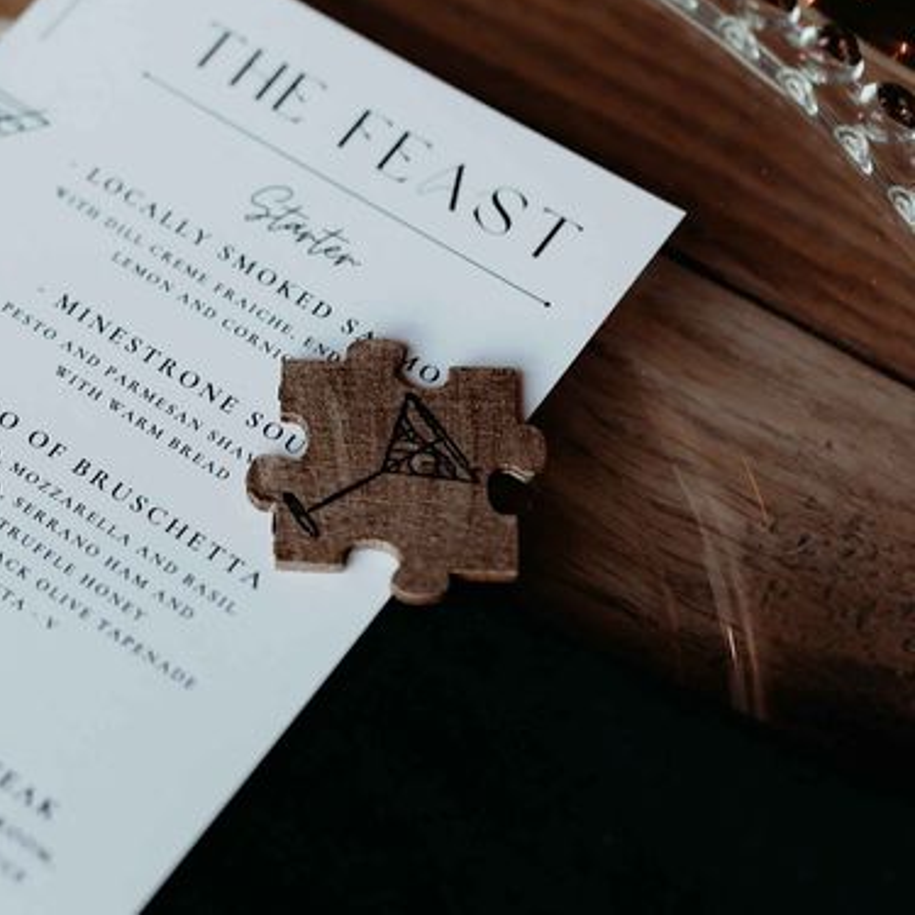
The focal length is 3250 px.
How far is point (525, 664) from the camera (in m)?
0.437
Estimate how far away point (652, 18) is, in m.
0.516
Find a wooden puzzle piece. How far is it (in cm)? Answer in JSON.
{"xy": [396, 469], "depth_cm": 45.2}
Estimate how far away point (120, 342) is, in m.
0.470
